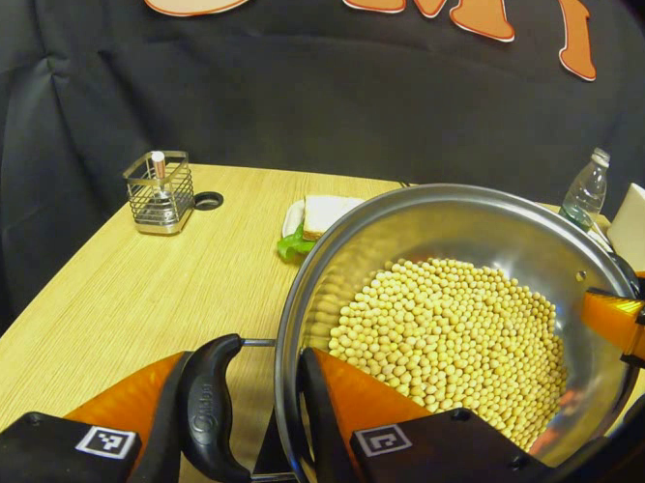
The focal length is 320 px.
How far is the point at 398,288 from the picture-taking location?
21.3 cm

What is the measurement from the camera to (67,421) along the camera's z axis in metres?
0.05

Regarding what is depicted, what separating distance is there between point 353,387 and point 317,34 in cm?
60.7

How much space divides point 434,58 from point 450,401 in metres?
0.62

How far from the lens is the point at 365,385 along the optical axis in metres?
0.11

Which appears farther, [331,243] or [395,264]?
[395,264]

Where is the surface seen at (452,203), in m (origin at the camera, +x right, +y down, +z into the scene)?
(0.099, -0.029, 0.217)

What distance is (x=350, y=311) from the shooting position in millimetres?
191

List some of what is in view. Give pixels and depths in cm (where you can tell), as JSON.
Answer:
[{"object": "steel pot", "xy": [473, 224], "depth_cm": 23.0}, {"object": "wire basket", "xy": [159, 192]}, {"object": "sandwich", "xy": [318, 214]}, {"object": "wooden table", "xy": [125, 301]}]

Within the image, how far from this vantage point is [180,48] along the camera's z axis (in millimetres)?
456

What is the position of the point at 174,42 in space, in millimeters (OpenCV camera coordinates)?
(-265, -455, 442)

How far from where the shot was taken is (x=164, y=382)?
0.10 meters

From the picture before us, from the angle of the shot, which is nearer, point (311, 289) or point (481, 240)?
point (311, 289)

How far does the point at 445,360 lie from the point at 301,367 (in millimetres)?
104

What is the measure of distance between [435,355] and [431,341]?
0.01 m

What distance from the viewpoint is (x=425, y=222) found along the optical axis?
8.78 inches

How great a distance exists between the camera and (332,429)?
0.257 ft
